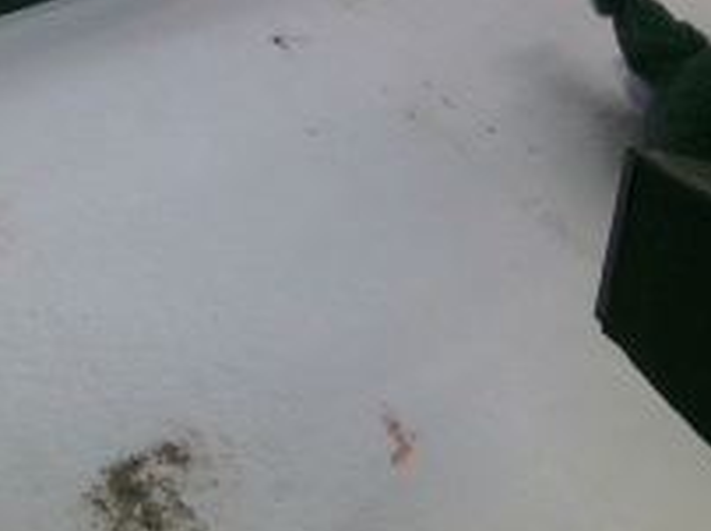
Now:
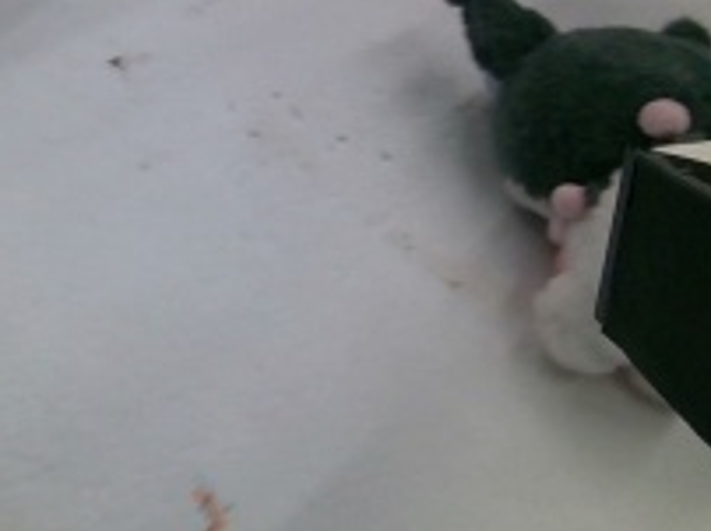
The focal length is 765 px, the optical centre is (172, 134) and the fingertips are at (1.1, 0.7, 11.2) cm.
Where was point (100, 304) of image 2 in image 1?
[281, 246]
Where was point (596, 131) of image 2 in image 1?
out of view
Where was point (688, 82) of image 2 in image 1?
out of view
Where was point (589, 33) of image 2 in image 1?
out of view
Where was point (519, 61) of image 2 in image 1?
[677, 66]
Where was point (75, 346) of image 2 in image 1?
[262, 279]
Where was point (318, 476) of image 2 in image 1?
[495, 418]
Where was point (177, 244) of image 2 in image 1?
[347, 203]
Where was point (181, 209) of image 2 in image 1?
[348, 173]
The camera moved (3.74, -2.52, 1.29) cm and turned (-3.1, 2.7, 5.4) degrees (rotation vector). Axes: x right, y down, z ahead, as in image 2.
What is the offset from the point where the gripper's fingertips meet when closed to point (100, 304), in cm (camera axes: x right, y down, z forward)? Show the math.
Same point in image 1: (281, 246)
Lens distortion: small
Without the rotation = (281, 246) rotated by (3.1, -2.7, -5.4) degrees = (252, 195)
Shift in x = 252 - 100 = 152 px
Pixels from centre = 252 - 172 = 80 px
Depth = (focal length · move right - pixels from centre · move ahead) / shift = (765 · 3.74 - 80 · 1.29) / 152 = (2861.1 - 103.2) / 152 = 2757.9 / 152 = 18.1 cm
Right of the camera = (x - centre x) · depth / focal length = (100 - 172) · 18.1 / 765 = -1.7 cm
Down from the camera = (y - centre y) · depth / focal length = (304 - 134) · 18.1 / 765 = 4.0 cm
From the fingertips = (right, down, depth) - fingertips = (-1.7, 4.0, 18.1) - (1.1, 0.7, 11.2) = (-2.8, 3.3, 6.9) cm
Between the fingers? no
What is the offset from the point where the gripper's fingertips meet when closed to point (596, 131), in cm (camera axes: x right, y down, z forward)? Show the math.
Same point in image 1: out of view, so can't triangulate
Depth ≈ 18.8 cm
Right of the camera = (x - centre x) · depth / focal length = (596 - 172) · 18.8 / 765 = 10.4 cm
Down from the camera = (y - centre y) · depth / focal length = (131 - 134) · 18.8 / 765 = -0.1 cm
From the fingertips = (right, down, depth) - fingertips = (10.4, -0.1, 18.8) - (1.1, 0.7, 11.2) = (9.3, -0.8, 7.6) cm
Between the fingers? no
